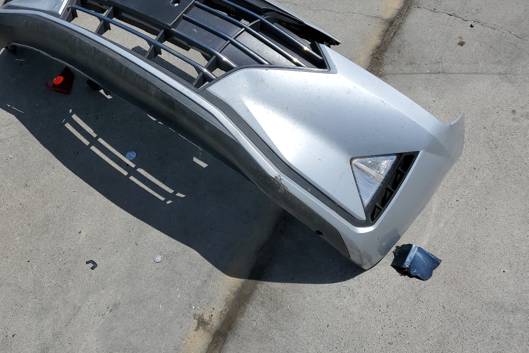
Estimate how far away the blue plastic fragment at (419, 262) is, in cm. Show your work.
Edges: (395, 248), (434, 269)
True size ~ 11.8 cm
Size in pixels = sqrt((434 - 395)**2 + (269 - 248)**2) = 44 px
Focal length ~ 460 px
Distance = focal length * true size / size in pixels = 460 * 11.8 / 44 = 123.4 cm
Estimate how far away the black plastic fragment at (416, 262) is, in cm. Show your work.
Edges: (396, 249), (434, 269)
True size ~ 11.7 cm
Size in pixels = sqrt((434 - 396)**2 + (269 - 249)**2) = 43 px
Distance = focal length * true size / size in pixels = 460 * 11.7 / 43 = 125.2 cm
